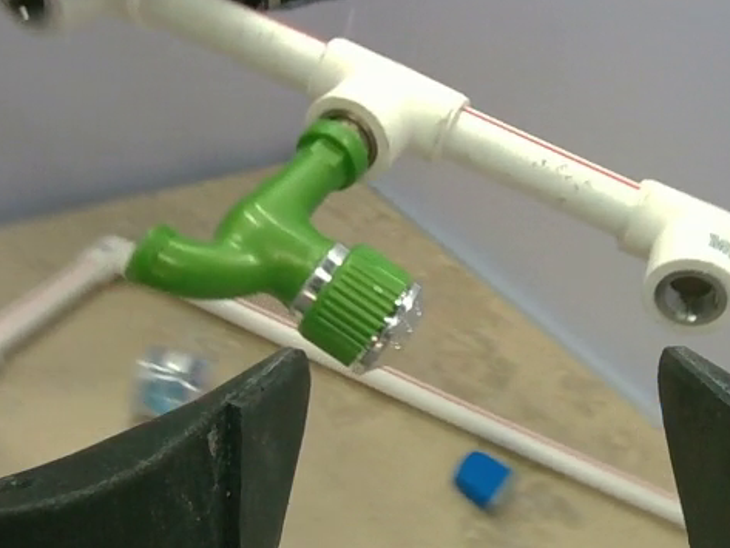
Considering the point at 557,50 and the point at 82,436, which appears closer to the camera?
the point at 82,436

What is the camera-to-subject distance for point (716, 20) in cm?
55.4

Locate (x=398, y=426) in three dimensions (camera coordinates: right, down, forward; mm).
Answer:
(34, 146, 643)

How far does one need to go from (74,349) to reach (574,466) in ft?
1.542

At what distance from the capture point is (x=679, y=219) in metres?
0.253

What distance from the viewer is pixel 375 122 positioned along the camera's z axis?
26.8 centimetres

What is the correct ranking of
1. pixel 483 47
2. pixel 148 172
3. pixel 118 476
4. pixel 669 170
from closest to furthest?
1. pixel 118 476
2. pixel 669 170
3. pixel 483 47
4. pixel 148 172

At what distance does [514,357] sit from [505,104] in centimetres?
29.1

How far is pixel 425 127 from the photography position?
11.27 inches

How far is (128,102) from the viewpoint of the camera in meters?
0.784

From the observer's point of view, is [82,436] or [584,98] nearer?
[82,436]

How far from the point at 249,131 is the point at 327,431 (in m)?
0.458

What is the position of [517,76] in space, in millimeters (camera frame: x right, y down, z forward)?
(171, -220, 733)

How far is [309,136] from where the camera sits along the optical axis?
26.4cm

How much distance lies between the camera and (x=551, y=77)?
2.301 feet

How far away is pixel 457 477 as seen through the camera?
0.594m

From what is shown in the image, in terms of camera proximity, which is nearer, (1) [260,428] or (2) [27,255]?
(1) [260,428]

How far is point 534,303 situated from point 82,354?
0.488 meters

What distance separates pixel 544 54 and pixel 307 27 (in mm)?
322

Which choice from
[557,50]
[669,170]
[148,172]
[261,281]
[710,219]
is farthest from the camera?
[148,172]

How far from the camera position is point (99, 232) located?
0.771 m

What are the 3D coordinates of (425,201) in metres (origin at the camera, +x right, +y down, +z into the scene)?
(0.084, -0.098, 0.910)

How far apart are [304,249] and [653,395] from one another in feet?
2.061
